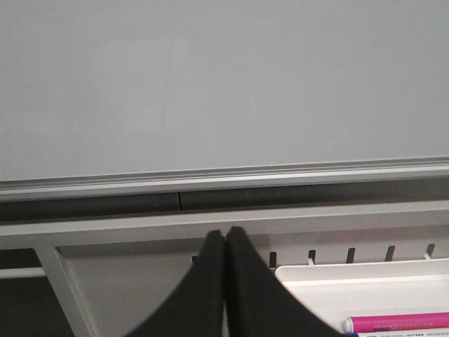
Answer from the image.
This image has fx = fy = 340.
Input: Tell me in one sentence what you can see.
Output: A smooth light grey board with a metal-looking frame stands above a white tray holding a bright pink marker, with my dark gripper at the bottom of the view.
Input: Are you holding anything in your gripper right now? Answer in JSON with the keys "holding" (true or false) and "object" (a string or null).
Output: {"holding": false, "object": null}
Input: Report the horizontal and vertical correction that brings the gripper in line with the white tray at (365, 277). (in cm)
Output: Right: 15.2 centimetres, down: 18.0 centimetres.
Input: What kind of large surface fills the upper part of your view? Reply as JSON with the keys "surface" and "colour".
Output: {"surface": "smooth flat board, like a whiteboard", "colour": "light grey"}
